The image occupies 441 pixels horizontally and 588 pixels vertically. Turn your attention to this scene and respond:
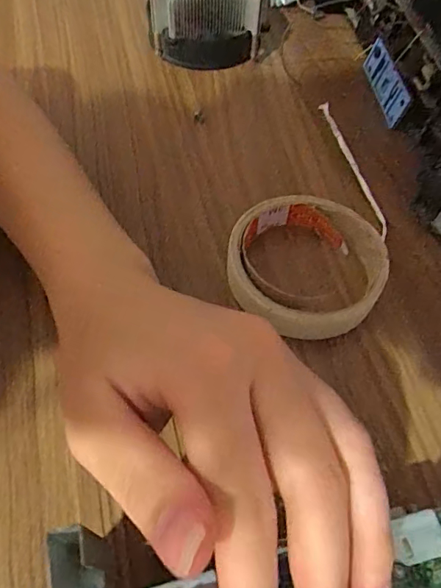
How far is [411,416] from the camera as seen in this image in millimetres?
239

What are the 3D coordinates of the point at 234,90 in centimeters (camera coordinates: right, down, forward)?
(1.1, -16.1, 38.1)

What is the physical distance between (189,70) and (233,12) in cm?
5.2

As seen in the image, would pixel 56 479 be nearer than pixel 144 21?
Yes

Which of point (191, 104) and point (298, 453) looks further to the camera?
point (191, 104)

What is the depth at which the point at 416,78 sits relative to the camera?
313mm

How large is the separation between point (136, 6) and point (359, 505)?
0.459m

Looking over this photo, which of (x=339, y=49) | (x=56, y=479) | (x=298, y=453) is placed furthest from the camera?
(x=339, y=49)

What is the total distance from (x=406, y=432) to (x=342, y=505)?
12.8 centimetres

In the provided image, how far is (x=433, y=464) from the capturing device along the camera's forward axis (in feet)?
0.752

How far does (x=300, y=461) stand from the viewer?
0.400ft

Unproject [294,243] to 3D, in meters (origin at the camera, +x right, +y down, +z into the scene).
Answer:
(0.047, -0.031, 0.302)

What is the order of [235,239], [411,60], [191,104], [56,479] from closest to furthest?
1. [56,479]
2. [235,239]
3. [411,60]
4. [191,104]

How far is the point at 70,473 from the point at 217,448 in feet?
0.423

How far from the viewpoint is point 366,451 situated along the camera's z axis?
132mm

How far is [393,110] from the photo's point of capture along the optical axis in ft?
1.152

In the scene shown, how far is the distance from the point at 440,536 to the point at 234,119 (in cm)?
30.0

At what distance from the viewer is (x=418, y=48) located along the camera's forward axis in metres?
0.294

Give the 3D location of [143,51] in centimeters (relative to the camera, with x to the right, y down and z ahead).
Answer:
(-6.4, -20.2, 40.1)

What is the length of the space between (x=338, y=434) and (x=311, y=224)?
18.3 cm

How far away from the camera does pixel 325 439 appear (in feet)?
0.427

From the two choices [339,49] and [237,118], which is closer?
[237,118]

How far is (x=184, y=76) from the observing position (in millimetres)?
378
